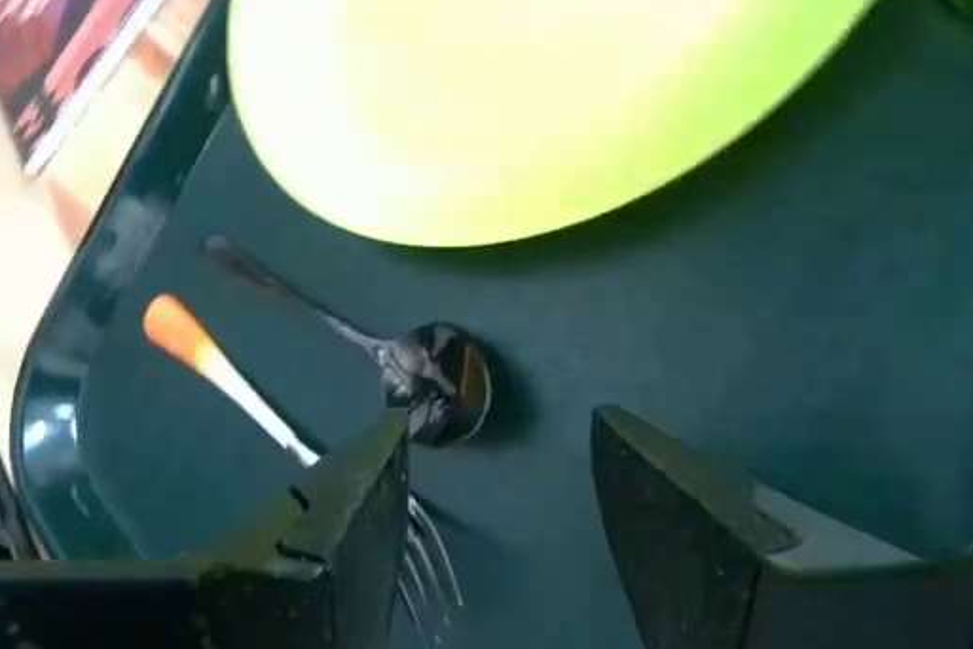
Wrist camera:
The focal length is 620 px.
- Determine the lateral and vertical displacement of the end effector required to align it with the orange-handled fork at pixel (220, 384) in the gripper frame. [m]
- 0.107 m to the left; 0.059 m down.
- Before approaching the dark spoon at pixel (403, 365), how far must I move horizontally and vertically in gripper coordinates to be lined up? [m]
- 0.025 m to the left; 0.023 m down.
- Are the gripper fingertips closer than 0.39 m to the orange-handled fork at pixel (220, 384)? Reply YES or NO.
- YES.
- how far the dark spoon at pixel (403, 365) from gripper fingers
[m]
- Around 0.084 m.
